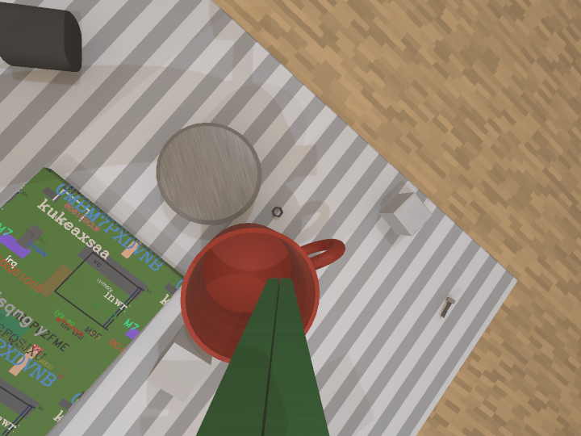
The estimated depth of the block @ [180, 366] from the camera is 224 mm.
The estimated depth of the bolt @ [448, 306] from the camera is 303 mm.
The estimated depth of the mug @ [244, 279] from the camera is 263 mm.
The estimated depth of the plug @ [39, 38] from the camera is 210 mm.
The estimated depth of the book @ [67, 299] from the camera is 230 mm.
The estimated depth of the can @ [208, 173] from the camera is 225 mm.
